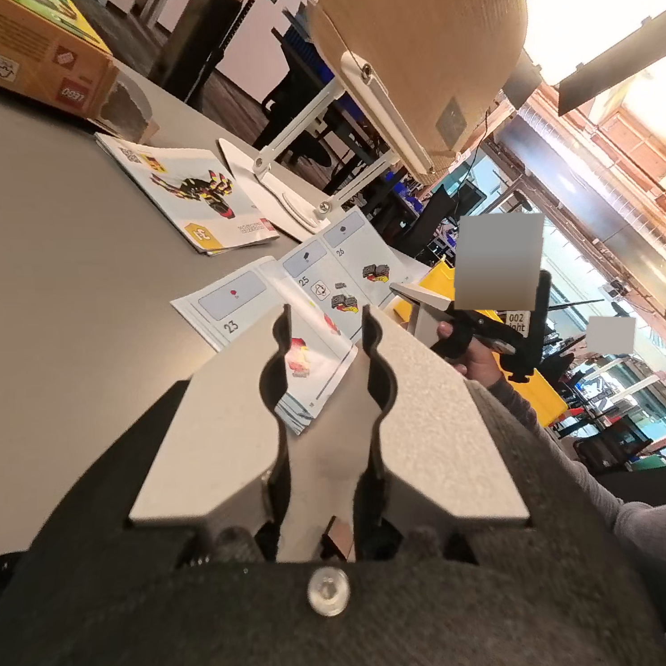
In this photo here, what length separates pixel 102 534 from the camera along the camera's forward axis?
5.9cm

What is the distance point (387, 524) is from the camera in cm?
18.9

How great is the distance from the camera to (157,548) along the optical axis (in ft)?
0.187

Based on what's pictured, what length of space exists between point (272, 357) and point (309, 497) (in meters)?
0.111

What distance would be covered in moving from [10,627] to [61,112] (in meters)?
0.296

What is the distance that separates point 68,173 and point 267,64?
546.2 cm

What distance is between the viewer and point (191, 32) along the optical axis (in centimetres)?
227.6

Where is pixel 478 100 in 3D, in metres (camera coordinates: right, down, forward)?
(0.204, -0.325, 0.523)

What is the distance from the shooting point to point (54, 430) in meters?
0.117

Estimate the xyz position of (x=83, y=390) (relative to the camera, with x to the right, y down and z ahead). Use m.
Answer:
(-0.093, 0.022, 0.133)

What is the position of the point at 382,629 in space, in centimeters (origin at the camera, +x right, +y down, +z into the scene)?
(0.6, 3.8, 4.5)

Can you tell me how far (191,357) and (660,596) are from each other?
479mm

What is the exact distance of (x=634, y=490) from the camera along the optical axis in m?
1.107

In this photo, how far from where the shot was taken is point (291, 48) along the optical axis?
2225 millimetres

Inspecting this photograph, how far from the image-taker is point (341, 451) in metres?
0.225

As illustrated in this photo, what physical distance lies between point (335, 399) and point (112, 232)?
0.172m

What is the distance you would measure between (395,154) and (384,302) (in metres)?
0.248

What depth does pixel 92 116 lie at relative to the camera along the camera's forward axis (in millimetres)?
245
